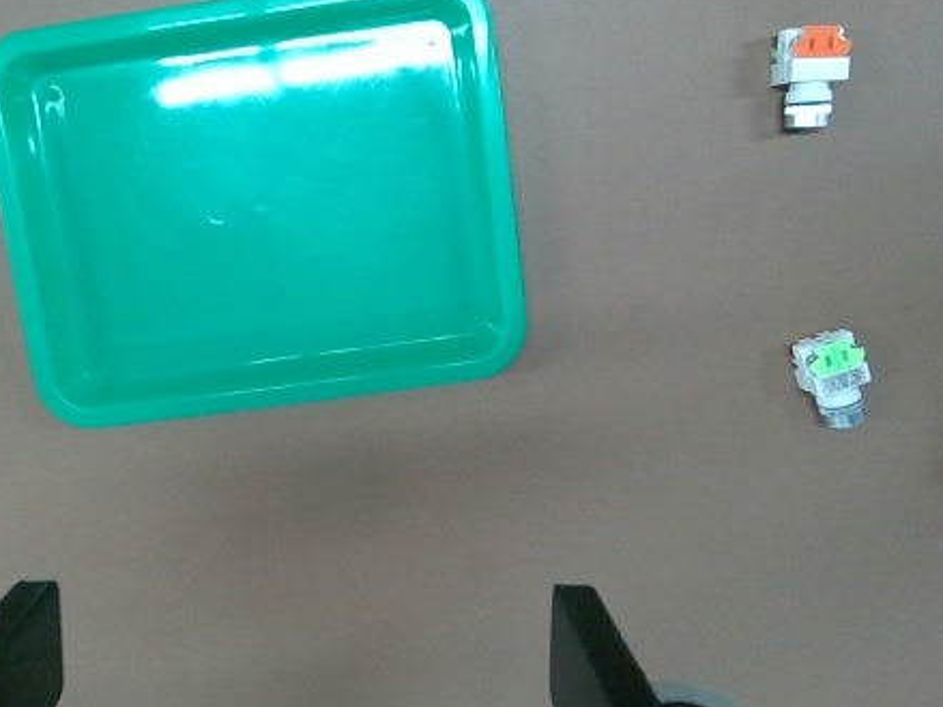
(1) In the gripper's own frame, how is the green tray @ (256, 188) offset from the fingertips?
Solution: left by 0.061 m / up by 0.095 m / forward by 0.412 m
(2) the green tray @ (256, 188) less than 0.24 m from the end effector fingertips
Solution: no
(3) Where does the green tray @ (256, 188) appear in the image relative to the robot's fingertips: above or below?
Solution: above
